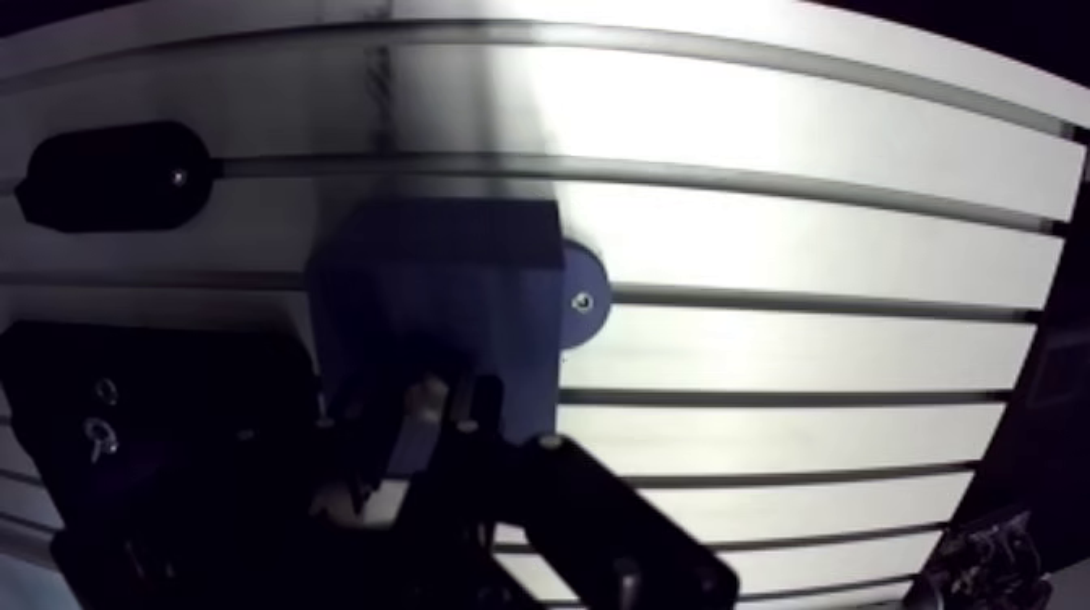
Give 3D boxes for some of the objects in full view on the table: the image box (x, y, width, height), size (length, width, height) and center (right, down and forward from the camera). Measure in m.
black plastic part: [16, 122, 203, 112]; [0.103, 0.043, 0.019]; [-0.181, -0.054, 0.212] m

